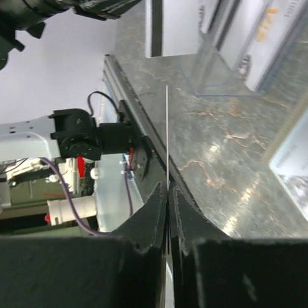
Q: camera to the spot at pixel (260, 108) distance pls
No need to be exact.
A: 237 millimetres from the camera.
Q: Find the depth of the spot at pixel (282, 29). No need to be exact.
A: Around 204 millimetres.
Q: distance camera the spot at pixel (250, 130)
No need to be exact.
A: About 252 millimetres from the camera.
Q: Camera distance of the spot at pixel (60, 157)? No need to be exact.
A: Close to 506 millimetres.
